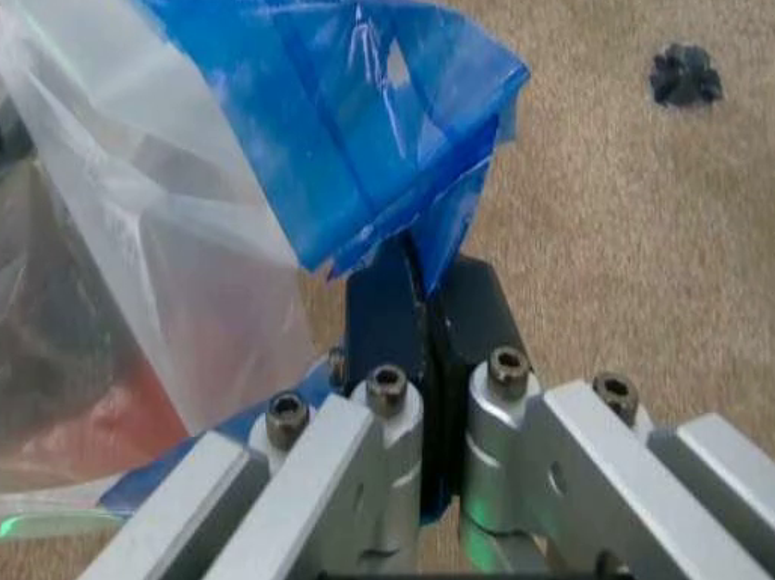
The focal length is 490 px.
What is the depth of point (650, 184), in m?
0.388
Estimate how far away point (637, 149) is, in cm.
40.0
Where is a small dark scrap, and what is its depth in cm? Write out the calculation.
Location: (683, 76)
Edge pixels: (649, 79), (716, 71)
Size in pixels = √((716 − 649)² + (79 − 71)²) = 67 px
Physical size ≈ 5.6 cm
Distance = focal length × physical size ÷ size in pixels = 490 × 5.6 ÷ 67 = 41.0 cm
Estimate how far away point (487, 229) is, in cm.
38.5
